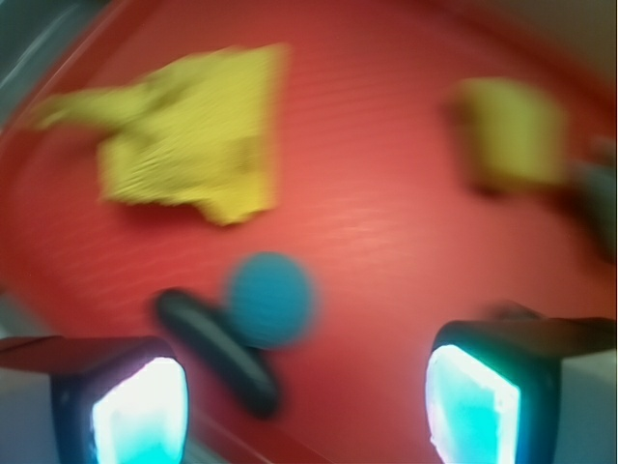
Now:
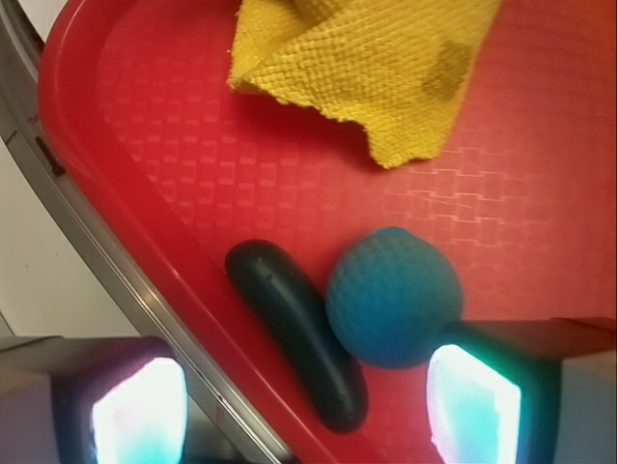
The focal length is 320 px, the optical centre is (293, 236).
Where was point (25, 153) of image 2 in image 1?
out of view
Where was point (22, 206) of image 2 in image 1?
out of view
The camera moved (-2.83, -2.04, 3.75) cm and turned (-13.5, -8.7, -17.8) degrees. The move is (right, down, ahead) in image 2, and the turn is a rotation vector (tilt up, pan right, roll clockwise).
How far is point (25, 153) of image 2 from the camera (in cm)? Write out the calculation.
Same point in image 1: out of view, so can't triangulate
Depth ≈ 13.5 cm
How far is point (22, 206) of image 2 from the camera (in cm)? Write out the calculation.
Same point in image 1: out of view, so can't triangulate
Depth ≈ 15.1 cm
